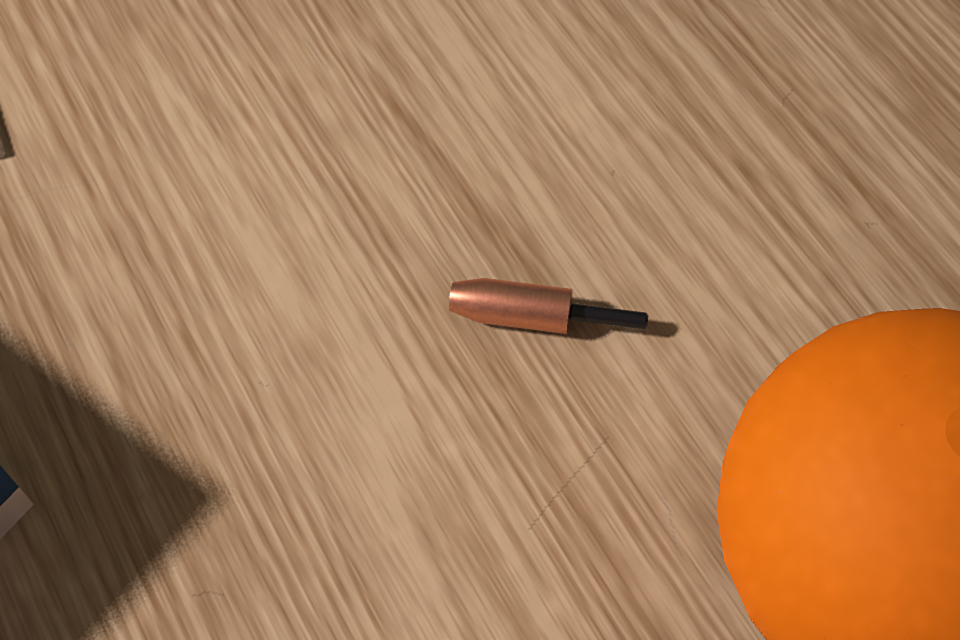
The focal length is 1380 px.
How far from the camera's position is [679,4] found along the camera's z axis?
370mm

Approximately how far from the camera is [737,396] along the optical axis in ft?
1.03

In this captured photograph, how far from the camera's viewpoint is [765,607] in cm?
24.8

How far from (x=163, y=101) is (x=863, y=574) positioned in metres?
0.22

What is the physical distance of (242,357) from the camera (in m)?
0.32

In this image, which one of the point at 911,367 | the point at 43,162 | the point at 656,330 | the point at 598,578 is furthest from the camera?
the point at 43,162

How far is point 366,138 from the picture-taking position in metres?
0.35

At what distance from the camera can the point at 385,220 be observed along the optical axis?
339mm

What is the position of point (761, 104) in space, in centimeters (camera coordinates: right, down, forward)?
(7.2, -5.5, 35.3)

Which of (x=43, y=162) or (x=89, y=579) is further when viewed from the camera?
(x=43, y=162)

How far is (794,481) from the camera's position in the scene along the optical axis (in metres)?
0.24

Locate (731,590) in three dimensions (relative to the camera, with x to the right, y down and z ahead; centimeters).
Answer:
(5.3, 5.7, 29.1)

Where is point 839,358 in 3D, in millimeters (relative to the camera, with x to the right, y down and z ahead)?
(64, 7, 247)

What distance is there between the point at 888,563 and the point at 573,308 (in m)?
0.11

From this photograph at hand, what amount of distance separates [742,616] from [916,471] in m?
0.07

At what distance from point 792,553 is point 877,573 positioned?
0.050 feet

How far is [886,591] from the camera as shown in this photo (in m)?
0.23

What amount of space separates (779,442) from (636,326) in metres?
0.08

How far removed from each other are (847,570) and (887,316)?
0.05m

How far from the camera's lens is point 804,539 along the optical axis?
0.23 metres

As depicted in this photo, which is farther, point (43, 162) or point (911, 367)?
point (43, 162)

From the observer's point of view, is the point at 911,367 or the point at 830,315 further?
the point at 830,315

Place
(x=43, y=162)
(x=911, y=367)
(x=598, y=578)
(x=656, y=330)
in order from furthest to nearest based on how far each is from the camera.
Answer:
(x=43, y=162) → (x=656, y=330) → (x=598, y=578) → (x=911, y=367)
